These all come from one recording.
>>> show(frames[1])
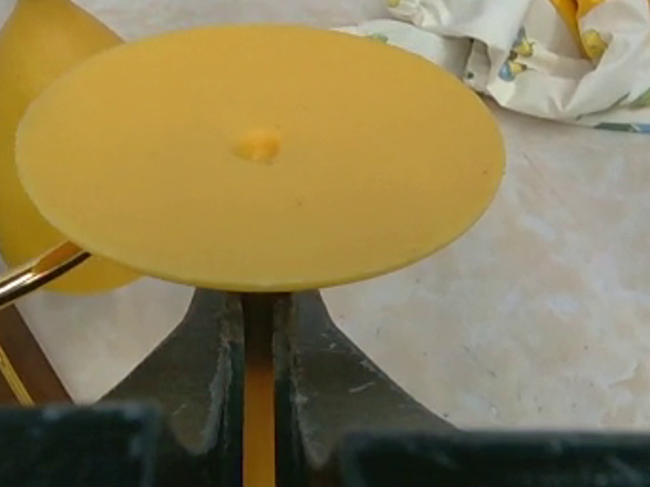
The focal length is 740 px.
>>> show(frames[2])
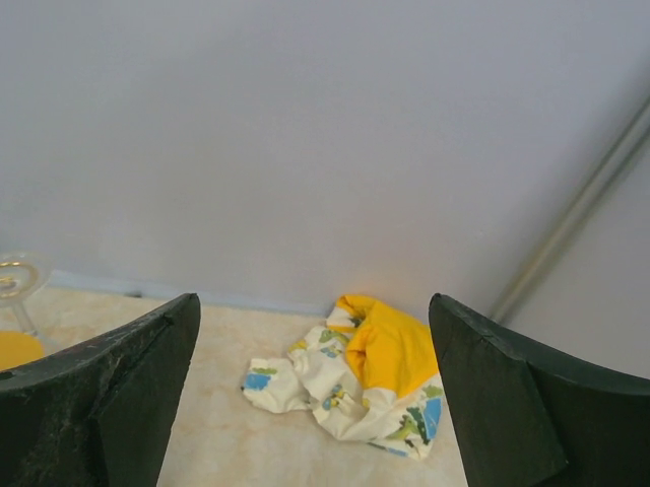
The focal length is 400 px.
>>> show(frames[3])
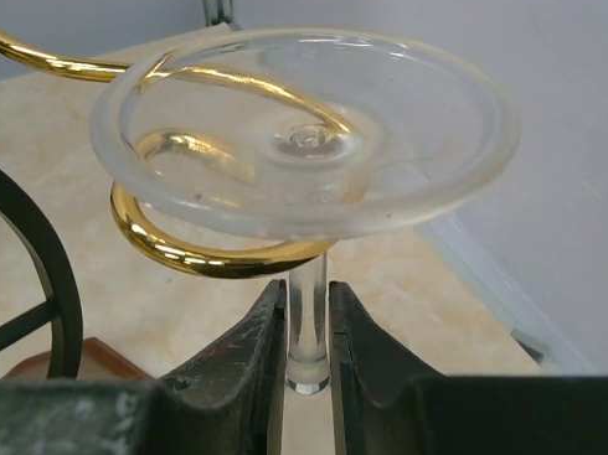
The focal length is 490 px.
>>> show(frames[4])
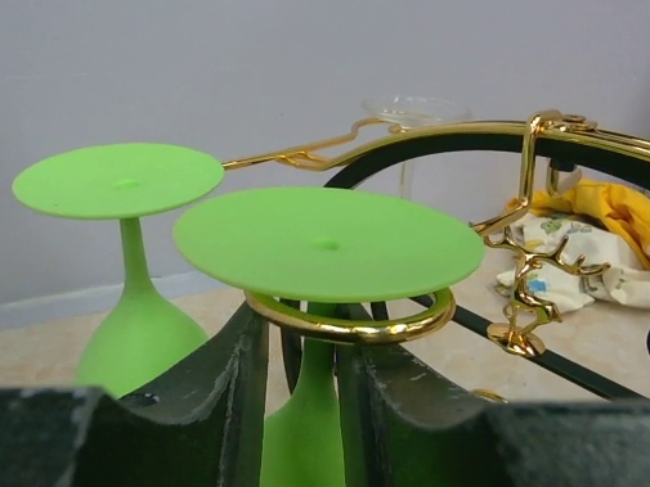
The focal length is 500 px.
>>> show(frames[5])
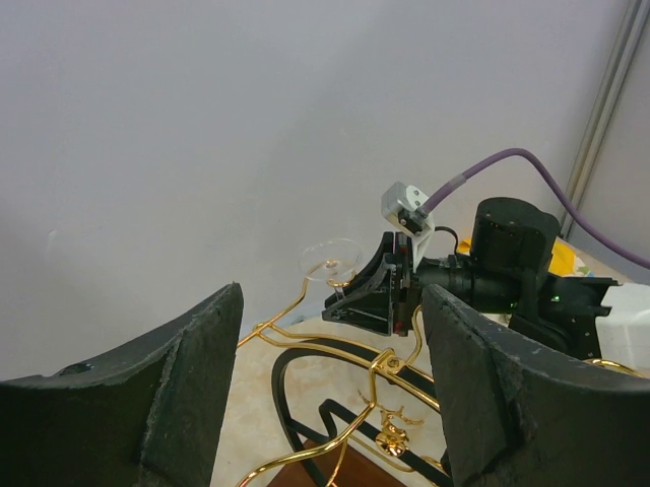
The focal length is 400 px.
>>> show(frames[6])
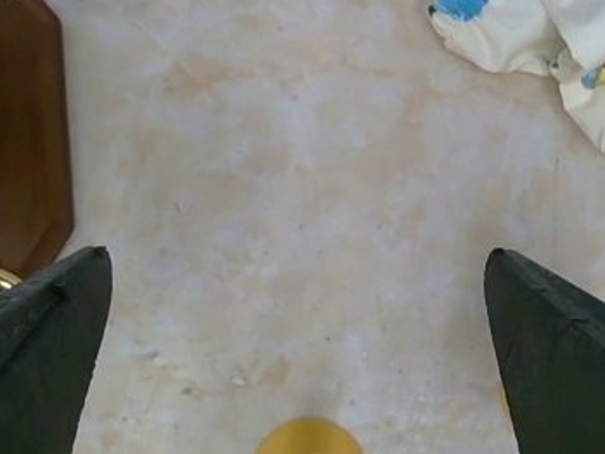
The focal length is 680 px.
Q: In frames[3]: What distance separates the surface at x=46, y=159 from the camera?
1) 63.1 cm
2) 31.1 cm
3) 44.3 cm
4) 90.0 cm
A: 3
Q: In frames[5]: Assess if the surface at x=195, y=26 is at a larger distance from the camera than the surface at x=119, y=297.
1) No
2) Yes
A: 1
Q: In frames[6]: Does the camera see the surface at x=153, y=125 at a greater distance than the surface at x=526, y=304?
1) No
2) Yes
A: 2
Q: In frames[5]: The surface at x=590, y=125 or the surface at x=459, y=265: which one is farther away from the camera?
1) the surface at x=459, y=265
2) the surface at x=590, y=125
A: 2
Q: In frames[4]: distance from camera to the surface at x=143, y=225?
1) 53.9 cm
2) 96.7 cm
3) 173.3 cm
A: 1
